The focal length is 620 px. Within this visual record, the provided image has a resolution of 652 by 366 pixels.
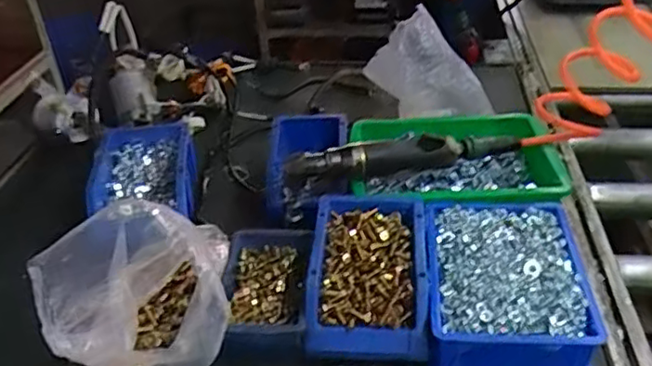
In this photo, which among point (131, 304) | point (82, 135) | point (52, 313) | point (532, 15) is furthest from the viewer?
point (532, 15)

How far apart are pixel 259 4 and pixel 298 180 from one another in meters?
1.613

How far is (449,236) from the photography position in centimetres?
63.9

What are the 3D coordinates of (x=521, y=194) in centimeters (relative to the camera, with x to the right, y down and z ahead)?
(22.1, 1.3, 70.0)

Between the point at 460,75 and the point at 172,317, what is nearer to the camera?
the point at 172,317

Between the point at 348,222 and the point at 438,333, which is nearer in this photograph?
the point at 438,333

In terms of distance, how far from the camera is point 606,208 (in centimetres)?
84.3

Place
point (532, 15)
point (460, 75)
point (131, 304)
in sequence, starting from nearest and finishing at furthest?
point (131, 304) < point (460, 75) < point (532, 15)

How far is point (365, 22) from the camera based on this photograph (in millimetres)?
2563

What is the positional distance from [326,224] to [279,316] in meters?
0.112

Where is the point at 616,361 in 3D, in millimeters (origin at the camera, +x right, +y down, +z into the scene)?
(277, 171, 591)

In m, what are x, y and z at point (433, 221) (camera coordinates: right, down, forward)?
(0.114, 0.041, 0.657)

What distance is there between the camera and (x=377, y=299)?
0.591 meters

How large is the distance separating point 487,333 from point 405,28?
1.391 ft

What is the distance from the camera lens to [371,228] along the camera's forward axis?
2.147 ft

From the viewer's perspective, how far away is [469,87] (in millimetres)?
826

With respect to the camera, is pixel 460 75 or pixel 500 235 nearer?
pixel 500 235

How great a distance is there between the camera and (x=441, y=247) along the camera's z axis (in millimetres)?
626

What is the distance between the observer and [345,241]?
2.101 ft

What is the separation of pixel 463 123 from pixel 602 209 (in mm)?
226

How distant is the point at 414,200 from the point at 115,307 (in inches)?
12.84

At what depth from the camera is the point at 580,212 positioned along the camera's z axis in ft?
2.575

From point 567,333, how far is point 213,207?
49.7 cm
